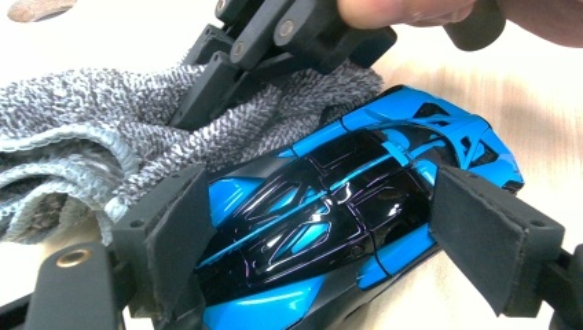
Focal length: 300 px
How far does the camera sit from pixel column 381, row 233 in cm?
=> 9.7 centimeters from the camera.
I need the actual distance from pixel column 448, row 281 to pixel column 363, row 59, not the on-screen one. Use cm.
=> That's roughly 9.2 centimeters.
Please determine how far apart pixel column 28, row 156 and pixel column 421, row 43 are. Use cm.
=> Estimated: 21.3 centimeters.
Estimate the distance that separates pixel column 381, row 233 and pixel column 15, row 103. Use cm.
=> Somewhere around 12.7 centimeters.
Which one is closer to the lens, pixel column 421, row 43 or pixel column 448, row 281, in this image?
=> It looks like pixel column 448, row 281 is nearer.
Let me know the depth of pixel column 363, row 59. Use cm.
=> I'd say 11.7 centimeters.
